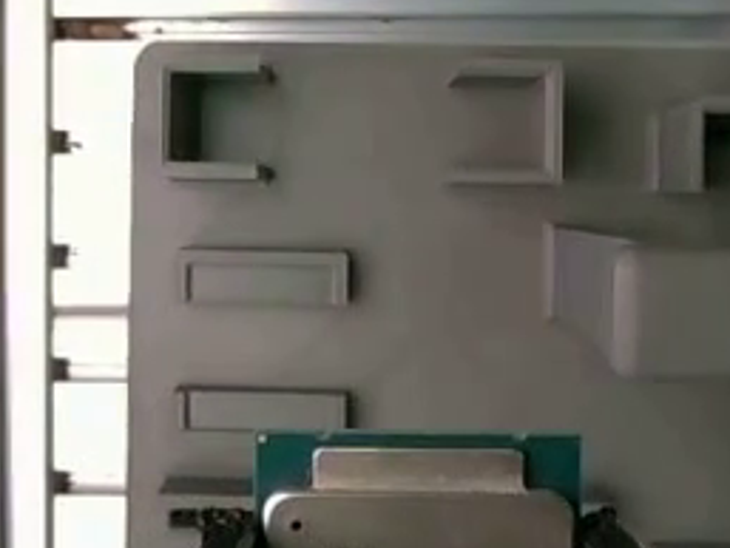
<question>Report the depth value at point column 117, row 492. (in centimetres)</question>
<answer>40.1 centimeters.</answer>
<question>ok so point column 217, row 299 and point column 492, row 492, which one is further away from the camera in this shot</question>
<answer>Point column 217, row 299.</answer>
<question>please estimate depth for point column 643, row 535
(in centimetres)</question>
<answer>39.4 centimeters.</answer>
<question>Camera-to-point column 654, row 404 range in centimetres?</question>
<answer>39.1 centimeters.</answer>
<question>What distance separates point column 492, row 492 from point column 654, row 404 in centimetres?</question>
<answer>25.0 centimeters.</answer>
<question>So how far away from us is point column 103, row 146 in this picture in centimetres?</question>
<answer>39.1 centimeters.</answer>
